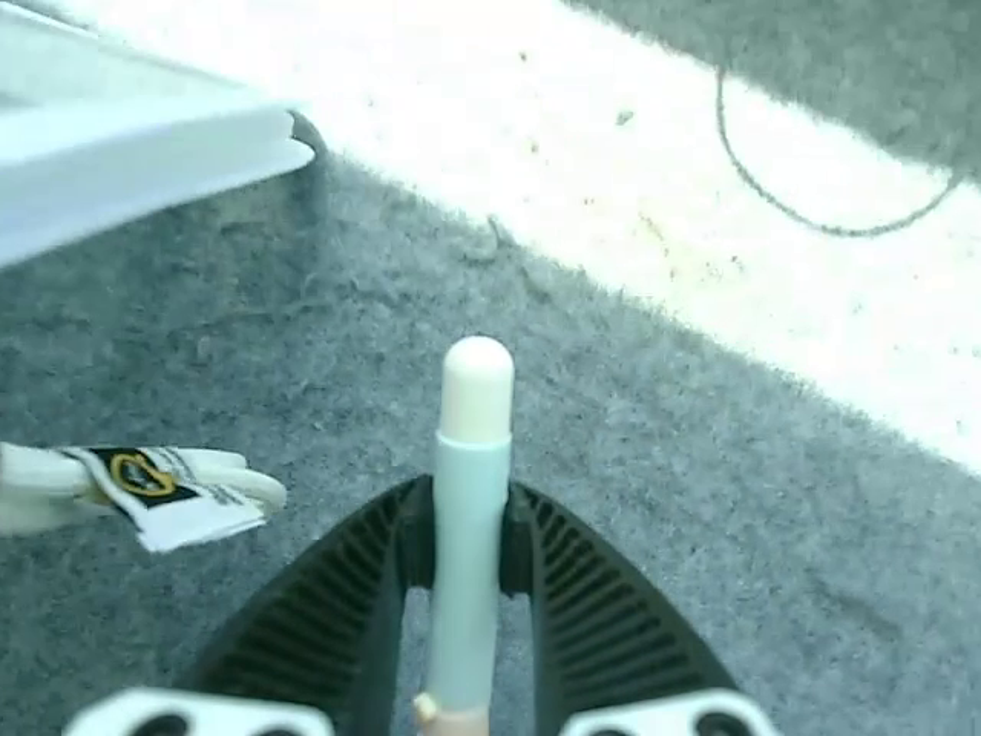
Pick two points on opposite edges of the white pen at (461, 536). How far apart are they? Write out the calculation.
Real size ≈ 1.2 cm
Edges: (436, 534), (499, 539)
Size in pixels = √((499 - 436)² + (539 - 534)²) = 63 px
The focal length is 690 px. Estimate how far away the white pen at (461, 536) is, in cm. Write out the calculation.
Distance from the camera = focal length · real size / size in pixels = 690 · 1.2 / 63 = 13.1 cm
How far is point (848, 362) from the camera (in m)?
0.224
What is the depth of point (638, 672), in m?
0.083
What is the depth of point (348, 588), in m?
0.098
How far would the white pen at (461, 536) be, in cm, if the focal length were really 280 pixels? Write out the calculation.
Distance from the camera = focal length · real size / size in pixels = 280 · 1.2 / 63 = 5.3 cm
